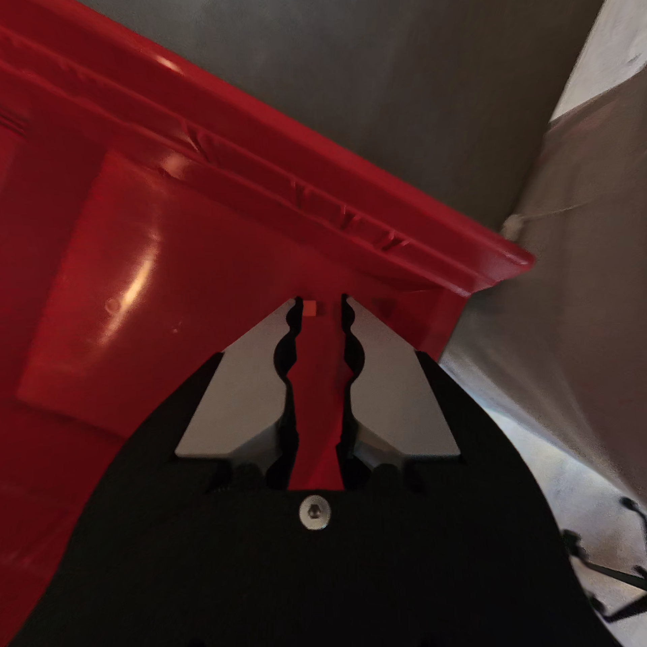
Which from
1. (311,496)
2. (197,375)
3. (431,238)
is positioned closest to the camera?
(311,496)

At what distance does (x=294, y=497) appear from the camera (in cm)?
5.2

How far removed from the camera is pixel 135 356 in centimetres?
18.7

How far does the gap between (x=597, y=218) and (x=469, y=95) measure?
0.120m

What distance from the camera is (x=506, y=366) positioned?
0.193m

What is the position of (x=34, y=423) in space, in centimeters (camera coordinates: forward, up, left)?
(17.8, -6.5, 18.9)

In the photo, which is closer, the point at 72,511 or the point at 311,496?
the point at 311,496

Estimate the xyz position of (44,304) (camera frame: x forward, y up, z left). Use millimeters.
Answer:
(178, 12, 183)

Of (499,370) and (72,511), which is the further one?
(499,370)

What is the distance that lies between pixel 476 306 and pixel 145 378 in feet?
0.817

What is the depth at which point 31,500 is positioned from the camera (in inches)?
5.55

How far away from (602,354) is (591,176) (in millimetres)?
97

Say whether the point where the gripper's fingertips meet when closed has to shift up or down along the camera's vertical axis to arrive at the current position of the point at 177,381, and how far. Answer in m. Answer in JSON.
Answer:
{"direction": "down", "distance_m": 0.055}

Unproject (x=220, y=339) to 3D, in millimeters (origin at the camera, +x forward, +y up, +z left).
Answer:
(190, -11, 72)

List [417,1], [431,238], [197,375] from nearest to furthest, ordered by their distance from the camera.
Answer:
[197,375] → [431,238] → [417,1]

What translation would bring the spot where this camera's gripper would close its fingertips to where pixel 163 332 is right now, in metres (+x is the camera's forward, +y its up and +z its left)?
(0.034, -0.021, 0.109)

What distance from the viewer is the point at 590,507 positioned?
147.5cm

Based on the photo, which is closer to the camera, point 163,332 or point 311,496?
point 311,496

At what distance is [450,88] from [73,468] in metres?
0.344

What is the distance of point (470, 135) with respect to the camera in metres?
0.190

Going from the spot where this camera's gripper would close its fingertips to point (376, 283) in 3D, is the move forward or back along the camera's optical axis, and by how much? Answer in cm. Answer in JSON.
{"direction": "forward", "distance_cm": 4.1}

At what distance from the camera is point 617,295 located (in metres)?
0.125

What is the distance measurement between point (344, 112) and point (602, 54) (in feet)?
6.353

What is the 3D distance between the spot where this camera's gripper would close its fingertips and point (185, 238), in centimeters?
10.4

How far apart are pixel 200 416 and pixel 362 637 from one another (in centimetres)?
5.5

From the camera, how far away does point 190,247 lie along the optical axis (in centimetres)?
18.1

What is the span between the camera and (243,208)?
17.1cm
